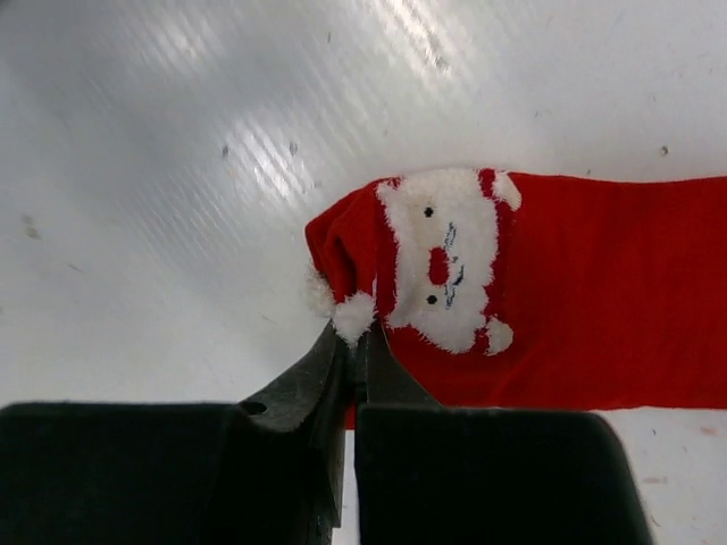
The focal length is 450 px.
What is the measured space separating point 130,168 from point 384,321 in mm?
103

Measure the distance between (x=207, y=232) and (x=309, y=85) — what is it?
0.062 metres

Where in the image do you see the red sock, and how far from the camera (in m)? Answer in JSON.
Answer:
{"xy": [568, 295], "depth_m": 0.147}

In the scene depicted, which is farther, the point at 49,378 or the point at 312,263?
the point at 49,378

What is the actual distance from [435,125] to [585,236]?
2.36 inches

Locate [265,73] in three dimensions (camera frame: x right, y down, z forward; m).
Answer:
(-0.035, -0.063, 0.143)

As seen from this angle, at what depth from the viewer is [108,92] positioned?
14.8 centimetres

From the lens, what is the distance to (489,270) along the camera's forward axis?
0.476 feet

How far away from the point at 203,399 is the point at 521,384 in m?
0.122

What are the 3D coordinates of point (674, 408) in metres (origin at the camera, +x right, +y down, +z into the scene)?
(0.107, 0.049, 0.157)

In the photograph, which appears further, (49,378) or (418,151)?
(49,378)

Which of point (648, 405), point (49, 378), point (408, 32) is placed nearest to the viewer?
point (408, 32)

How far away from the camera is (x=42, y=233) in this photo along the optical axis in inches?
6.44

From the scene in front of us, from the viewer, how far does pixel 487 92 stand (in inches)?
5.49

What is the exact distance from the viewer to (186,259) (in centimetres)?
16.2

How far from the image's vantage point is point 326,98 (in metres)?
0.143

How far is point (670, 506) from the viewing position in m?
0.176

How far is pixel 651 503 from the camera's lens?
176 mm
